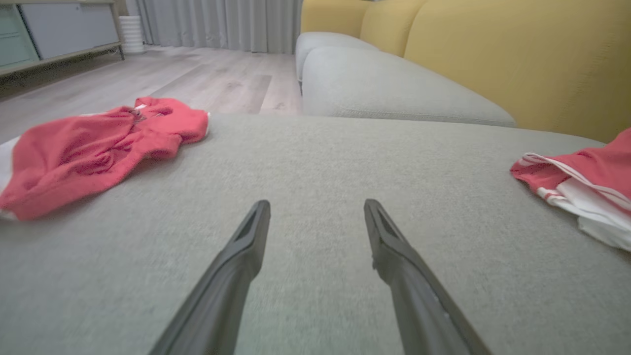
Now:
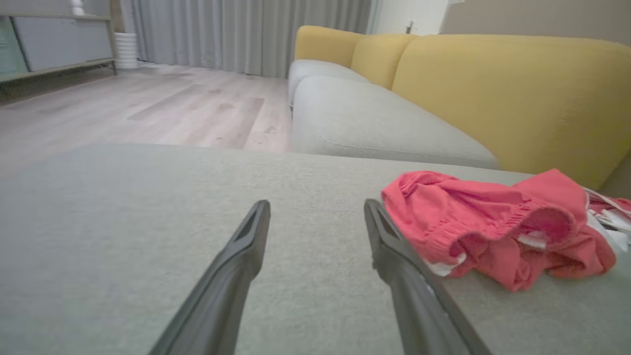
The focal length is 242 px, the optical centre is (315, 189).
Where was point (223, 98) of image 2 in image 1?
[230, 77]
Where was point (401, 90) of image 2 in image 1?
[413, 56]
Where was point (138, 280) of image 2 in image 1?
[178, 214]
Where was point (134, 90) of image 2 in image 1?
[143, 74]
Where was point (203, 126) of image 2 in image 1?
[214, 105]
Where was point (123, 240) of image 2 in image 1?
[159, 184]
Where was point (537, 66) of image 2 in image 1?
[557, 20]
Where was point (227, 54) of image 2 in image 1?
[231, 32]
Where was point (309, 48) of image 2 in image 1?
[316, 19]
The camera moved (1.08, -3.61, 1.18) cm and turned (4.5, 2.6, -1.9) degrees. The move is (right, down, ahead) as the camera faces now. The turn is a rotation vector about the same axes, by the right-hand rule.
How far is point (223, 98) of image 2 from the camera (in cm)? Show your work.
Match in image 1: (230, 77)
Lens distortion: small
Without the rotation = (230, 77) rotated by (-4.5, -2.6, 1.9) degrees = (224, 95)
Shift in y = 95 - 98 = -3 px, too small to triangulate
Estimated depth ≈ 204.8 cm
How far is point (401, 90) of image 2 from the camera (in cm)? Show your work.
Match in image 1: (413, 56)
Lens distortion: small
Without the rotation = (413, 56) rotated by (-4.5, -2.6, 1.9) degrees = (401, 85)
Shift in y = 85 - 90 = -5 px, too small to triangulate
Estimated depth ≈ 143.1 cm
